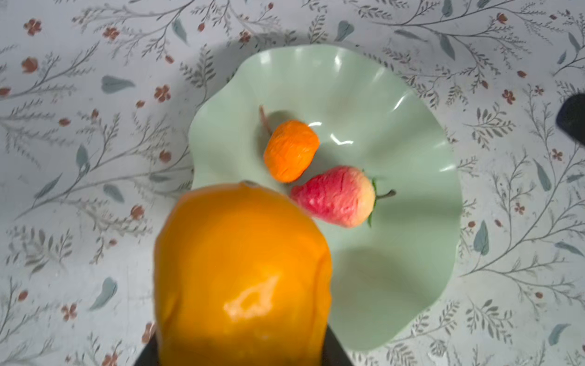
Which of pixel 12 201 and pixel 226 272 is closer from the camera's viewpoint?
pixel 226 272

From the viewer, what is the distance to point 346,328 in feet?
0.82

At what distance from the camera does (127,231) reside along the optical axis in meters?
0.26

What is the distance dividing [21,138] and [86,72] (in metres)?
0.08

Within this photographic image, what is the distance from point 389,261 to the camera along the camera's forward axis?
11.80 inches

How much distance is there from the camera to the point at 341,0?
1.218 feet

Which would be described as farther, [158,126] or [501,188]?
[501,188]

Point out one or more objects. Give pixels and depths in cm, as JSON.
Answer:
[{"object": "long yellow-orange plastic fruit", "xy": [244, 300], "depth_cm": 6.8}]

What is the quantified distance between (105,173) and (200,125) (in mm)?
106

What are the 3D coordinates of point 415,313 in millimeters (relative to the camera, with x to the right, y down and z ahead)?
(87, 89, 262)

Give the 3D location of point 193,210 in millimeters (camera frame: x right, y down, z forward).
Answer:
(-24, 6, 72)

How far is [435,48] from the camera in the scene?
0.40 meters

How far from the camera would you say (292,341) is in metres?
0.07

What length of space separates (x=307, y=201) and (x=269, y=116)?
0.08 m

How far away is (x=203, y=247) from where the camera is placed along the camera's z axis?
0.07 meters

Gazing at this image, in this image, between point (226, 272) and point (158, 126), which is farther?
point (158, 126)

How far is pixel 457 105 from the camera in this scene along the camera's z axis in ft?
1.27

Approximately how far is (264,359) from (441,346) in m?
0.31
